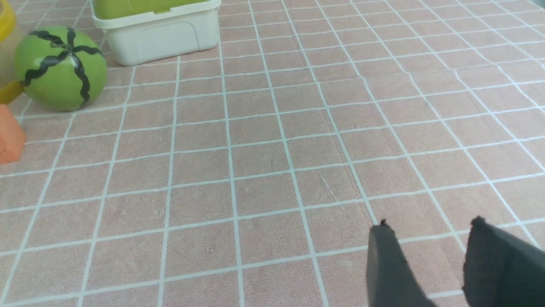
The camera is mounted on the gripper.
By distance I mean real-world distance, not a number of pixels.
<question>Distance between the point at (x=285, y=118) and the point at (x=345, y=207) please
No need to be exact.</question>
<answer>Approx. 117 millimetres.</answer>
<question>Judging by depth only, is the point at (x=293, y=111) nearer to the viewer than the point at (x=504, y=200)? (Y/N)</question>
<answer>N.</answer>
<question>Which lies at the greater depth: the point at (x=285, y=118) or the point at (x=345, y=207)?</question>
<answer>The point at (x=285, y=118).</answer>
